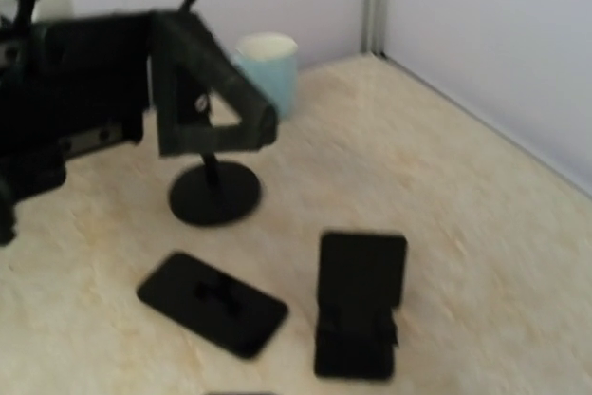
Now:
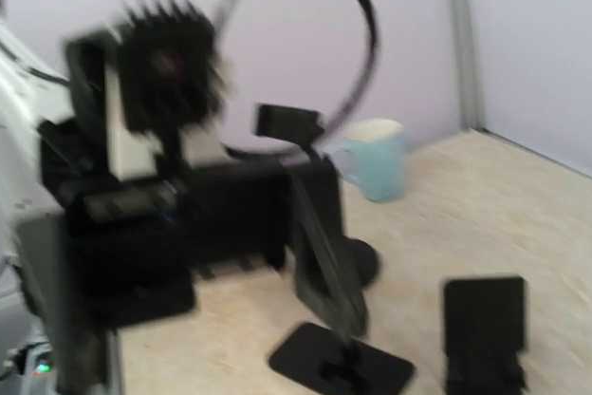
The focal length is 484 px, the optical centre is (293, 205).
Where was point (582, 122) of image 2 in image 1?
[483, 66]
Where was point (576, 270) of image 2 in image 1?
[457, 219]
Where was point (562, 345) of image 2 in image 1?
[435, 296]
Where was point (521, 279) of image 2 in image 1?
[403, 239]
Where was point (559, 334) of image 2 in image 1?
[433, 285]
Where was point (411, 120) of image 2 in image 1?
[309, 36]
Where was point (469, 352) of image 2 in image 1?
[343, 304]
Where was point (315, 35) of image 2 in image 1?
out of view
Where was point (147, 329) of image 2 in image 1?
[12, 249]
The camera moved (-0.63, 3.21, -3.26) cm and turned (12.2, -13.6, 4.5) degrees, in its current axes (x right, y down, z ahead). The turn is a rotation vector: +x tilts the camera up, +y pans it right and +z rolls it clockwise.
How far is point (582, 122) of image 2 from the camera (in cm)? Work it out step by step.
Same point in image 1: (483, 66)
Lens distortion: too large to triangulate
Depth by eye ≈ 68.5 cm
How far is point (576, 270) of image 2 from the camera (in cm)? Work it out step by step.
Same point in image 1: (457, 219)
Lens distortion: too large to triangulate
Depth by eye ≈ 51.0 cm
